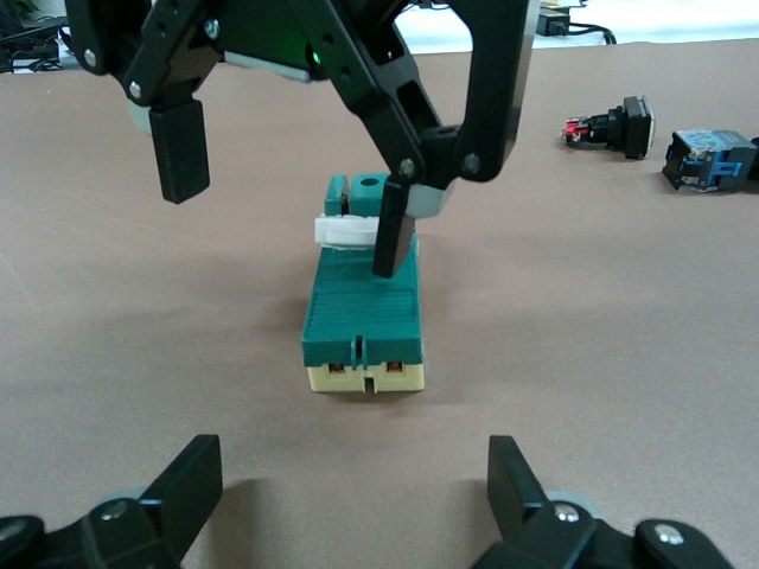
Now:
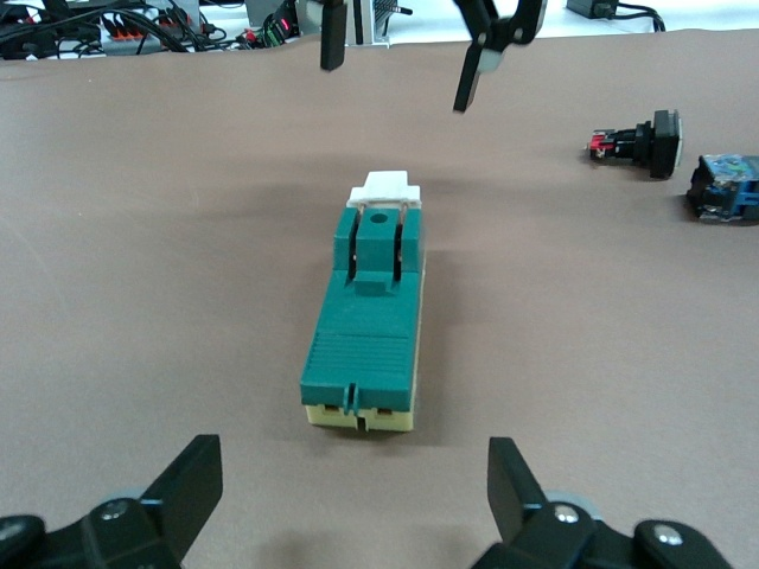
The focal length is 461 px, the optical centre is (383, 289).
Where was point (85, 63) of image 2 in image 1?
[42, 76]
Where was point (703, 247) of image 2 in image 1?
[686, 214]
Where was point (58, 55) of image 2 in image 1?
[12, 70]
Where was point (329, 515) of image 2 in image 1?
[342, 479]
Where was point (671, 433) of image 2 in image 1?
[688, 376]
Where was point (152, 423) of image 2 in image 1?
[134, 402]
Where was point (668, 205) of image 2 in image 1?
[646, 181]
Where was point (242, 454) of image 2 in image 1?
[239, 426]
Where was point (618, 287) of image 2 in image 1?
[612, 251]
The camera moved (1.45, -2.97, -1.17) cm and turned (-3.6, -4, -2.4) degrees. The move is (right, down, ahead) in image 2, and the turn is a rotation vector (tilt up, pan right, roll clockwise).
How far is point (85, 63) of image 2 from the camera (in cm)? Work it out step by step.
Match in image 1: (42, 76)
Lens distortion: small
Corrected for the turn = (42, 76) rotated by (3.6, 4, 2.4) degrees = (89, 38)
Shift in y = 38 - 63 = -25 px
Pixels from centre = 38 - 289 = -251 px
Depth = (focal length * move down - pixels from centre * move ahead) / shift = (461 * (-2.97) - (-251) * (-1.17)) / (-25) = (-1369.17 - 293.67) / (-25) = -1662.84 / (-25) = 66.5 cm
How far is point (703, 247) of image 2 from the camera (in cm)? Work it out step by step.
Match in image 1: (686, 214)
Lens distortion: small
Corrected for the turn = (686, 214) rotated by (3.6, 4, 2.4) degrees = (742, 194)
Shift in y = 194 - 247 = -53 px
Pixels from centre = 194 - 289 = -95 px
Depth = (focal length * move down - pixels from centre * move ahead) / shift = (461 * (-2.97) - (-95) * (-1.17)) / (-53) = (-1369.17 - 111.15) / (-53) = -1480.32 / (-53) = 27.9 cm
